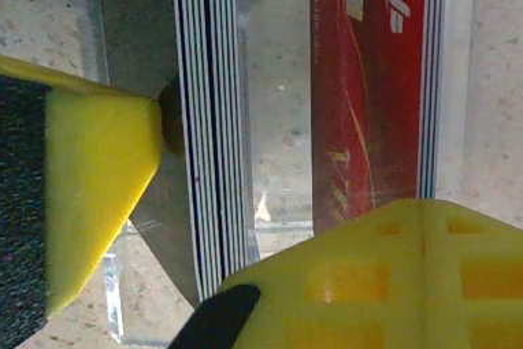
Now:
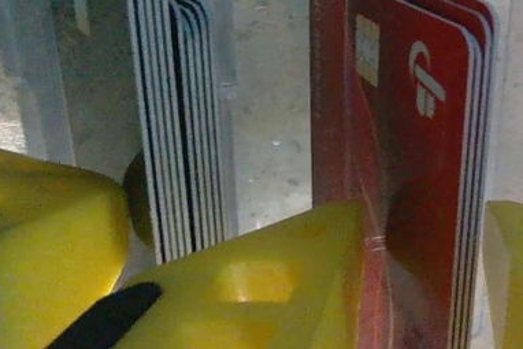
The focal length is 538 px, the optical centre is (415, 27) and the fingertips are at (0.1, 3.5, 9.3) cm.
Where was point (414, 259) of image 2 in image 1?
[391, 163]
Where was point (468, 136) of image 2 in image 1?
[427, 40]
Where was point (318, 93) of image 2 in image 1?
[316, 42]
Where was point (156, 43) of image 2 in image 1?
out of view
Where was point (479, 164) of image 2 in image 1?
[438, 71]
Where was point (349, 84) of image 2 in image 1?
[341, 26]
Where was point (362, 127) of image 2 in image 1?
[350, 59]
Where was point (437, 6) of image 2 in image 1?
out of view
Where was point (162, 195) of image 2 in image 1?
[191, 103]
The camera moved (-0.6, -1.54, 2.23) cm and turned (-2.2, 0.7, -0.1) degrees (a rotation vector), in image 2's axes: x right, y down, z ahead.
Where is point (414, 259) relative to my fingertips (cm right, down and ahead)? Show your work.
In image 1: (391, 163)
Lens distortion: small
Corrected for the turn = (391, 163) rotated by (2.2, -0.7, 0.1) degrees = (384, 141)
Parallax in y = 141 - 259 = -118 px
Pixels from centre = 141 - 27 = 114 px
Depth = (focal length · move down - pixels from centre · move ahead) / parallax = (538 · (-1.54) - 114 · 2.23) / (-118) = (-828.52 - 254.22) / (-118) = -1082.74 / (-118) = 9.2 cm
Right of the camera = (x - centre x) · depth / focal length = (414 - 415) · 9.2 / 538 = 0.0 cm
Down from the camera = (y - centre y) · depth / focal length = (259 - 27) · 9.2 / 538 = 4.0 cm
Offset = (right, down, depth) - fingertips = (0.0, 4.0, 9.2) - (0.1, 3.5, 9.3) = (-0.1, 0.5, -0.1) cm
Between the fingers? yes
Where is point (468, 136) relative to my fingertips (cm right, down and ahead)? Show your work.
In image 1: (427, 40)
Lens distortion: small
Corrected for the turn = (427, 40) rotated by (2.2, -0.7, 0.1) degrees = (420, 19)
Parallax in y = 19 - 136 = -117 px
Pixels from centre = 19 - 27 = -8 px
Depth = (focal length · move down - pixels from centre · move ahead) / parallax = (538 · (-1.54) - (-8) · 2.23) / (-117) = (-828.52 - (-17.84)) / (-117) = -810.68 / (-117) = 6.9 cm
Right of the camera = (x - centre x) · depth / focal length = (468 - 415) · 6.9 / 538 = 0.7 cm
Down from the camera = (y - centre y) · depth / focal length = (136 - 27) · 6.9 / 538 = 1.4 cm
Offset = (right, down, depth) - fingertips = (0.7, 1.4, 6.9) - (0.1, 3.5, 9.3) = (0.6, -2.1, -2.4) cm
Between the fingers? no
